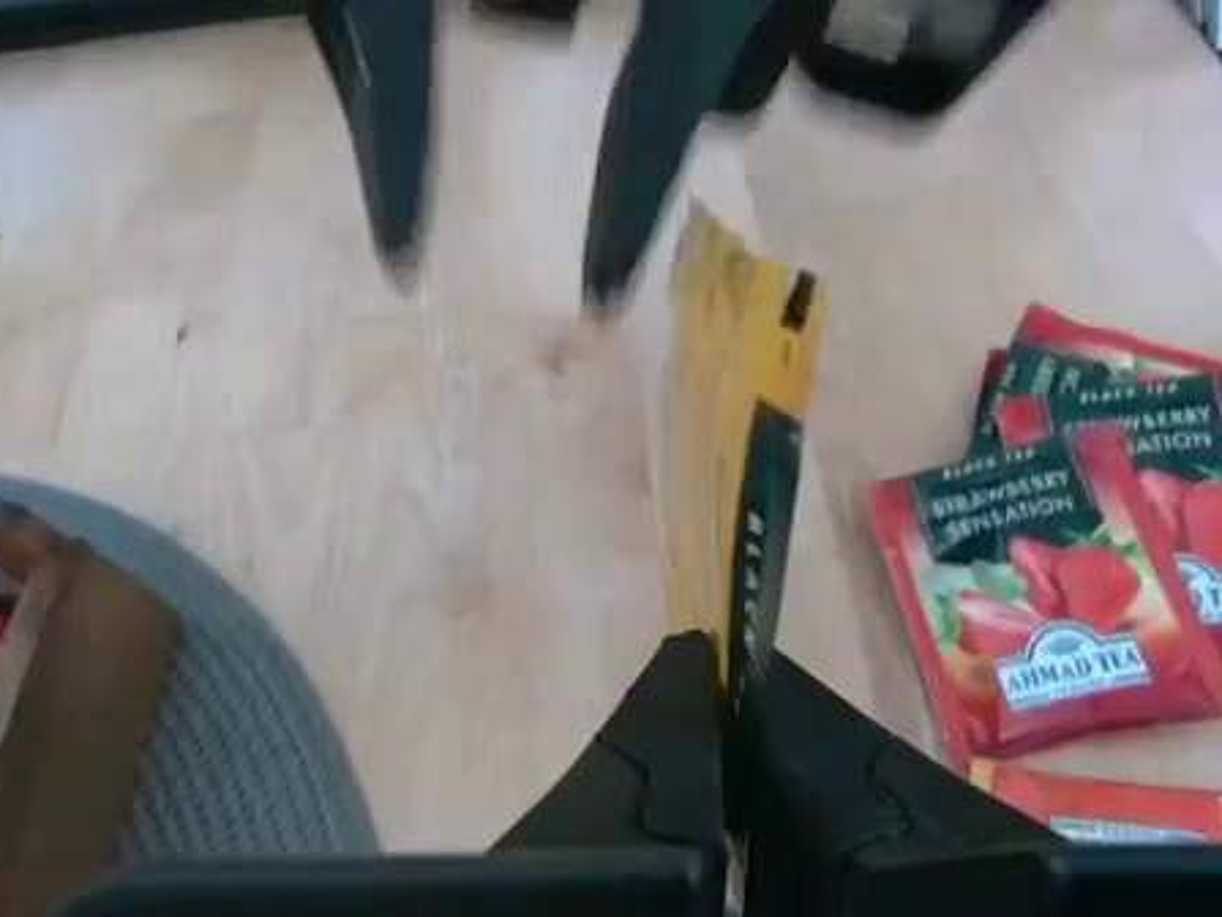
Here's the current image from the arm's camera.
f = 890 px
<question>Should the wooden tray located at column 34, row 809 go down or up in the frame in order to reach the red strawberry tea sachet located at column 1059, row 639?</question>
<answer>Up</answer>
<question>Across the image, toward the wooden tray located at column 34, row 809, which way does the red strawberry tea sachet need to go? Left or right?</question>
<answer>Left</answer>
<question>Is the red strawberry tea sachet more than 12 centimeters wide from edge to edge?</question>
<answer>No</answer>
